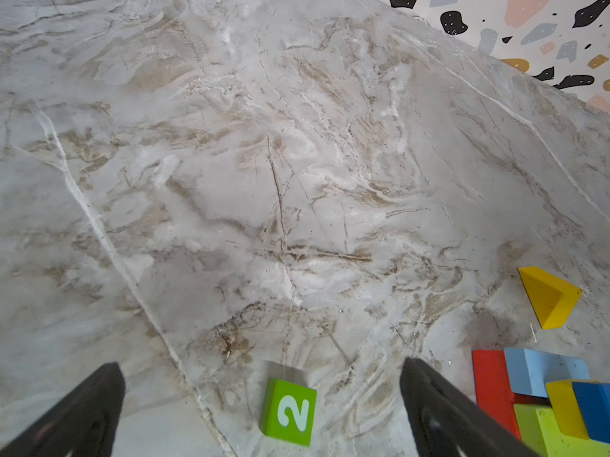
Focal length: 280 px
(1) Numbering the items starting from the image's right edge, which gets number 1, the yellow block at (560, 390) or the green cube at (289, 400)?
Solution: The yellow block.
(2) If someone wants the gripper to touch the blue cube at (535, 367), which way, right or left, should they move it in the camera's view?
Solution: Right.
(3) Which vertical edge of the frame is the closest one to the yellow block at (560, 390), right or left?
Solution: Right.
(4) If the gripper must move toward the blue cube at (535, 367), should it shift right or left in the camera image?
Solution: Right.
